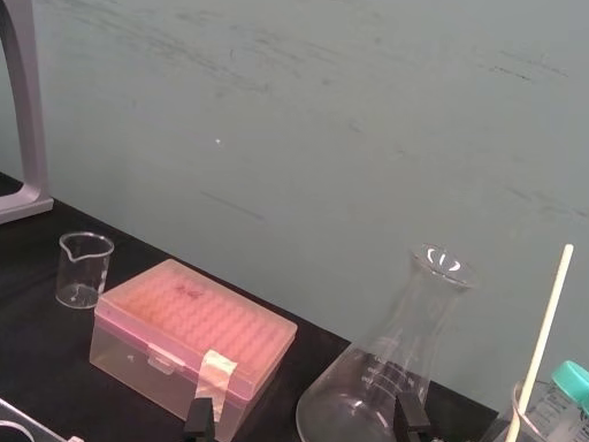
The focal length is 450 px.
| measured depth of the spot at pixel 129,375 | 0.287 m |
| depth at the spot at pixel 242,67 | 0.657 m |
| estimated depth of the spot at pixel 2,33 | 0.356 m |
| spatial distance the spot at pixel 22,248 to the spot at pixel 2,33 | 0.175 m |
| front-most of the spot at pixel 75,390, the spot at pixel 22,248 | The spot at pixel 75,390 |
